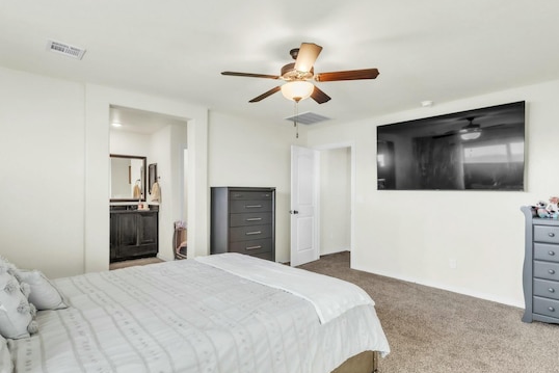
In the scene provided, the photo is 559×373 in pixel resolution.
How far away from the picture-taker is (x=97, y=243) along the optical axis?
3.22 meters

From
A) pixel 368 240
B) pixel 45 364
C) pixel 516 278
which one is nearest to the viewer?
pixel 45 364

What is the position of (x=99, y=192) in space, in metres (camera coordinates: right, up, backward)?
(-1.99, -0.07, -3.25)

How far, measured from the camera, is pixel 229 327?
4.42ft

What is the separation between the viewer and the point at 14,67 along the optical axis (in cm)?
278

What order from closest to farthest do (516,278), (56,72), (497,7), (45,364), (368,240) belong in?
(45,364) → (497,7) → (56,72) → (516,278) → (368,240)

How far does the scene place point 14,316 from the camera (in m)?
1.22

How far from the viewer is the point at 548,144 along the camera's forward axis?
3.36 metres

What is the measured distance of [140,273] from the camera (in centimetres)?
226

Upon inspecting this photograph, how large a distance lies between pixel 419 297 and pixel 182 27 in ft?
12.2

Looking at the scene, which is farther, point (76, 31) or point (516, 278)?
point (516, 278)

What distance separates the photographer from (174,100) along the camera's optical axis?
382 centimetres

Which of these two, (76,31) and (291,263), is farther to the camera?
(291,263)

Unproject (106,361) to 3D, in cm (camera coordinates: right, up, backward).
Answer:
(-63, -63, -104)

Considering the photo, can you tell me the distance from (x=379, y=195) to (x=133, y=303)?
391cm

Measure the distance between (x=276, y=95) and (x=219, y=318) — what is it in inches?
111

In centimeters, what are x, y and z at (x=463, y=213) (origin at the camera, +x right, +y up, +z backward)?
(229, -34, -388)

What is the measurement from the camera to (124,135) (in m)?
5.68

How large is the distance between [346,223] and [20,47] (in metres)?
5.89

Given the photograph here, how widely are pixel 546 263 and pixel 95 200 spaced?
4572mm

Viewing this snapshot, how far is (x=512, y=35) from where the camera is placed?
2.38 metres

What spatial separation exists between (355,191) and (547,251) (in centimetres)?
247
